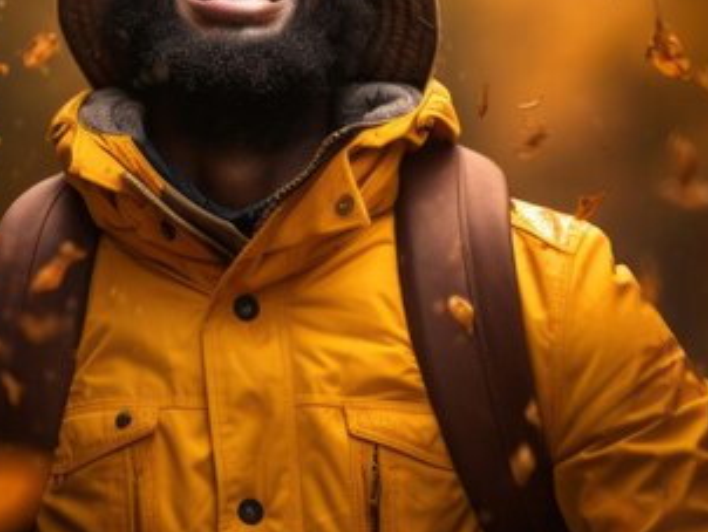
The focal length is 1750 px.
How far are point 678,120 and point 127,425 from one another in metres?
2.70

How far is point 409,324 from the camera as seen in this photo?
122 inches

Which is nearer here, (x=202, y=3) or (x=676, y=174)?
(x=202, y=3)

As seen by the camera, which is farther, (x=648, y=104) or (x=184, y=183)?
(x=648, y=104)

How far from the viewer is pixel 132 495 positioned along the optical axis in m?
3.02

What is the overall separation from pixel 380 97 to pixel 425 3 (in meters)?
0.32

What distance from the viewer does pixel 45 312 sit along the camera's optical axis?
3.13 m

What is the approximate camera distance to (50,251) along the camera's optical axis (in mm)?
3199

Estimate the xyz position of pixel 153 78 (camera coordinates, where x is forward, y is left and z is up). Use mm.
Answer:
(3436, 396, 371)

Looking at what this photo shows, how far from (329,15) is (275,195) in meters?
0.53

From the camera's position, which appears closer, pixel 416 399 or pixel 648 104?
pixel 416 399

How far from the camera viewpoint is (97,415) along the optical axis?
3.06 m

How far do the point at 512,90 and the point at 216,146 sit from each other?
1.93 meters

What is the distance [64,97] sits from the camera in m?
5.10

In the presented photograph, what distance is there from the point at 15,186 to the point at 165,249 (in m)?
1.98

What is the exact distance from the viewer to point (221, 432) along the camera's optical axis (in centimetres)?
301

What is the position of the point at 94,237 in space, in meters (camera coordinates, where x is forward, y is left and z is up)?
(3.24, 0.48, 0.05)

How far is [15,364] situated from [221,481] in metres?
0.44

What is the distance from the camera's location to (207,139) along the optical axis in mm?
3431

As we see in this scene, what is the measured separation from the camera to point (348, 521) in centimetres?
300

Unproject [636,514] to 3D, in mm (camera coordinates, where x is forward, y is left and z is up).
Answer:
(3029, -481, -424)
